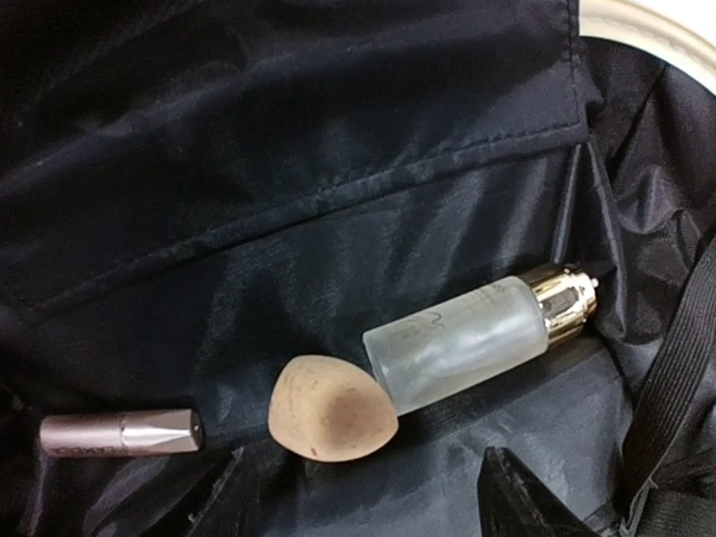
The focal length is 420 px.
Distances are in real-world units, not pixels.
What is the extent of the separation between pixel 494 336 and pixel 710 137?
5.63 inches

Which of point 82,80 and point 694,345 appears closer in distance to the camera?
point 82,80

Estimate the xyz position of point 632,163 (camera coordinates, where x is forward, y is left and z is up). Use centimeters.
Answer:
(17.9, -14.0, 5.3)

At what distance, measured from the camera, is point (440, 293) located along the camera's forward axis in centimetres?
17.1

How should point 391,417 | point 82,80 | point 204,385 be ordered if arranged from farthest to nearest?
point 204,385 → point 391,417 → point 82,80

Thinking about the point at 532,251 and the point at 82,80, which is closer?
the point at 82,80

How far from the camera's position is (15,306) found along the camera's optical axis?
12.4cm

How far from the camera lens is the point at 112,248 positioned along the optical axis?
129 mm

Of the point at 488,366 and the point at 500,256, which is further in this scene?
the point at 500,256

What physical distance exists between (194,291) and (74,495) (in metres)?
0.120

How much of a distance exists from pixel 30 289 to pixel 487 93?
18.7 cm

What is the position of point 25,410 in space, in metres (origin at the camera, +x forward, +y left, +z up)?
(0.150, 0.159, -0.069)

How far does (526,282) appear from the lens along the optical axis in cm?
16.1

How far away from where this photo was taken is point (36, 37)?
0.287 ft

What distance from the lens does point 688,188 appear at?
16.0 centimetres

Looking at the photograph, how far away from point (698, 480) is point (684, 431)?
2.7cm

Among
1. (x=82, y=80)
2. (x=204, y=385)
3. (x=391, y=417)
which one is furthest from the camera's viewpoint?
(x=204, y=385)

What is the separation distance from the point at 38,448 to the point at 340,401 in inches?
6.07

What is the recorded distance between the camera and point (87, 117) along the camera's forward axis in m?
0.100

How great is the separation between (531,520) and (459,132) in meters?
0.133

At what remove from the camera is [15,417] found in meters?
0.145

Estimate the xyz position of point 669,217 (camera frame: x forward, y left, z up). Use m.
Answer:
(0.167, -0.154, 0.024)

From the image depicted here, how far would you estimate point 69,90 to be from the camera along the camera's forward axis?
0.099 m
